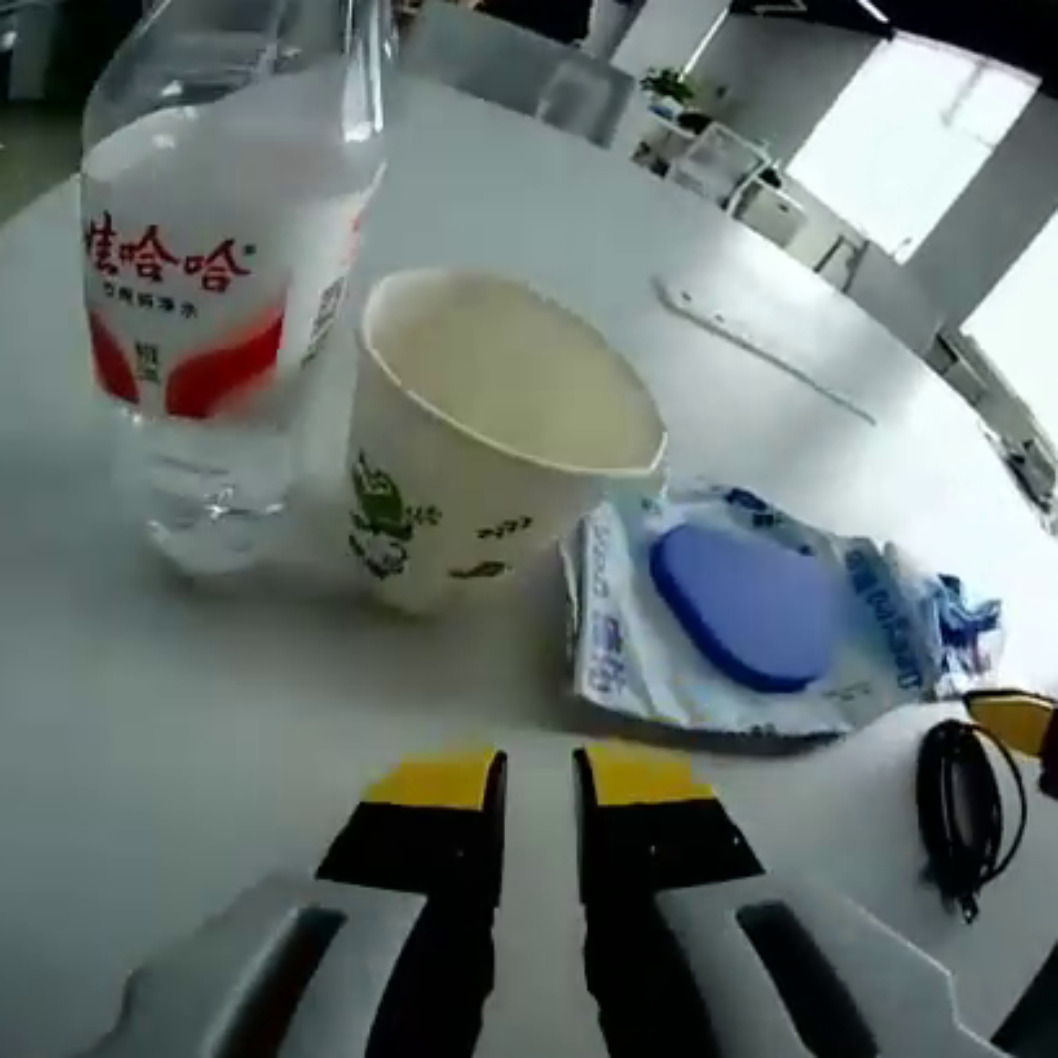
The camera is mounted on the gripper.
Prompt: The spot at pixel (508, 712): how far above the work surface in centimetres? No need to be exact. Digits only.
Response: 0

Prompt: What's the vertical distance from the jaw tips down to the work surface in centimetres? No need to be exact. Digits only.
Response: 3

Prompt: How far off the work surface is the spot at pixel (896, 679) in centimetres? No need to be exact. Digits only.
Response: 2

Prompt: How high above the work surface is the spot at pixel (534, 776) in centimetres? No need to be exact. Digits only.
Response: 0

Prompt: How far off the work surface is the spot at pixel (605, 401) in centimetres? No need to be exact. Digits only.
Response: 7

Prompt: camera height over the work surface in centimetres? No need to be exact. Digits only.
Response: 14

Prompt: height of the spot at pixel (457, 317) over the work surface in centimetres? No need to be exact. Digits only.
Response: 7

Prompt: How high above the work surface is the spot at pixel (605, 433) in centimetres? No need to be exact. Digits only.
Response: 7

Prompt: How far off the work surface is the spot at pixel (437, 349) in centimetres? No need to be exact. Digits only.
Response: 7

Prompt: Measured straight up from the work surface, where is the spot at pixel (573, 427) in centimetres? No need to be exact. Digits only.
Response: 6

